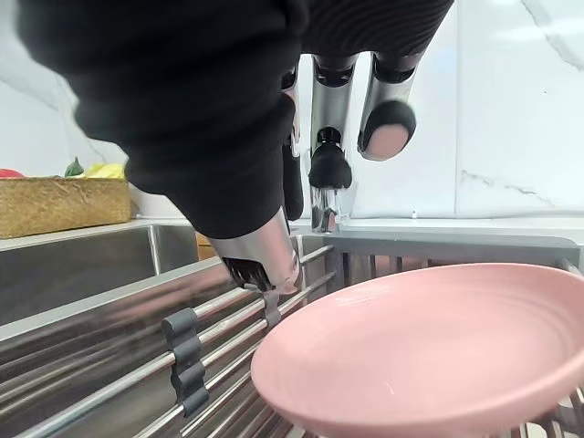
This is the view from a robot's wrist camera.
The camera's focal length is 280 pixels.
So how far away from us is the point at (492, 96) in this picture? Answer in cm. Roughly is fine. 35 centimetres
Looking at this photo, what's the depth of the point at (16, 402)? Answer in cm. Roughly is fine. 11 centimetres
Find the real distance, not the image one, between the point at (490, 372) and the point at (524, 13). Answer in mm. 454 millimetres
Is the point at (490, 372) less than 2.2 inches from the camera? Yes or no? no
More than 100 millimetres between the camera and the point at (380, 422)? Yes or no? no
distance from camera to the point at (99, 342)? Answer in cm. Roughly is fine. 14 centimetres
